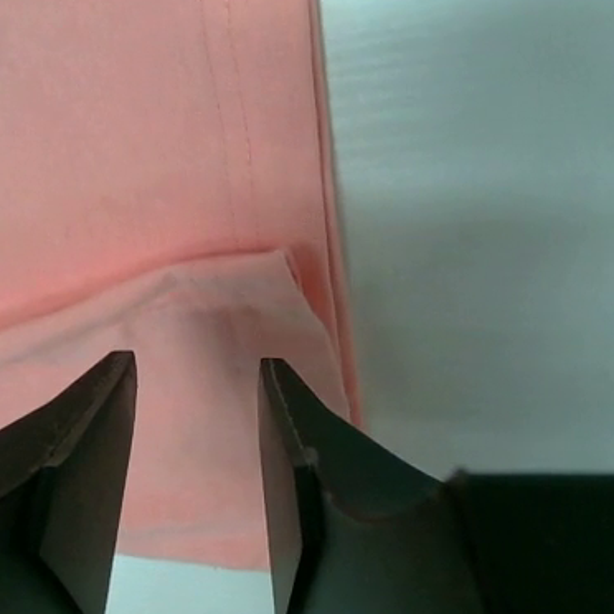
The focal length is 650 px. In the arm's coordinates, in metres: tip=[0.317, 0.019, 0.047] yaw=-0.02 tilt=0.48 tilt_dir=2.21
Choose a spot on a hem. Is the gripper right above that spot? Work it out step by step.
Hem: pixel (327, 144)
Going straight down, the gripper lands at: (240, 299)
Offset right in the picture ≈ 0.020 m
Offset up in the picture ≈ 0.046 m
Picture right, in the arm's axes = (cos(yaw), sin(yaw)) = (cos(-0.02), sin(-0.02)) = (1.000, -0.020)
Picture up, in the arm's axes = (-sin(yaw), cos(yaw)) = (0.020, 1.000)
Move = offset right × picture right + offset up × picture up = 0.020 × (1.000, -0.020) + 0.046 × (0.020, 1.000) = (0.021, 0.046) m
New position = tip + move = (0.317, 0.019) + (0.021, 0.046) = (0.338, 0.065) m
Distance to move = √(0.021² + 0.046²) = 0.051 m
Lined up (within 0.02 m)? 0.051 ≥ 0.02, so no
